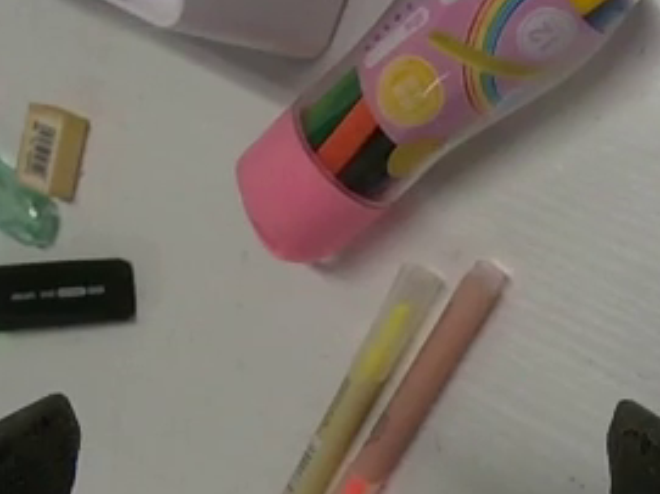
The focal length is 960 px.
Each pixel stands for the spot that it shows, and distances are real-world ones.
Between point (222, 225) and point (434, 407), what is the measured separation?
0.338 feet

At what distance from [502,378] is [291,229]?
0.256ft

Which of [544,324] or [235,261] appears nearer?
[544,324]

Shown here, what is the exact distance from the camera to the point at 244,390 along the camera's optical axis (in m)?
0.341

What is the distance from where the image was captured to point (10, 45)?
40.5cm

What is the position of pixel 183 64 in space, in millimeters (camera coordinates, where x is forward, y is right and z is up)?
(354, -52, 65)

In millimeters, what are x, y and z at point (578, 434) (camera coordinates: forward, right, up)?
(274, 73, -55)

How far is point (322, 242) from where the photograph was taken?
288 mm

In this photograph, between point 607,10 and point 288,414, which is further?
point 288,414

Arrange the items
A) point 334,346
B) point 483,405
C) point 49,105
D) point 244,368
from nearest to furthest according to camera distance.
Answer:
point 483,405
point 334,346
point 244,368
point 49,105

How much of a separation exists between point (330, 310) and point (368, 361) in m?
0.026

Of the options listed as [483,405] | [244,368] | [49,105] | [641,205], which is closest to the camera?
[641,205]

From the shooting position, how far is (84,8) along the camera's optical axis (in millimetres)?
381

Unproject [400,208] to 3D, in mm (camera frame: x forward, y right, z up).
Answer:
(305, 23, 12)

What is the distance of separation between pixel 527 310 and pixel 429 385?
39 mm

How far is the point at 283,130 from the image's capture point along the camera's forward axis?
281 millimetres

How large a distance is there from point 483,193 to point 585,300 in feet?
0.148

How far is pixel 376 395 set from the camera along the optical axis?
0.308 meters

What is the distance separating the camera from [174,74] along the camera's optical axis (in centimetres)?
35.6

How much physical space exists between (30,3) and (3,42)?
0.022 metres

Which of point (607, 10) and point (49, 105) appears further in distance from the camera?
point (49, 105)

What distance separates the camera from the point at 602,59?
26.9 cm

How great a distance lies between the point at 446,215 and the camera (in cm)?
29.6
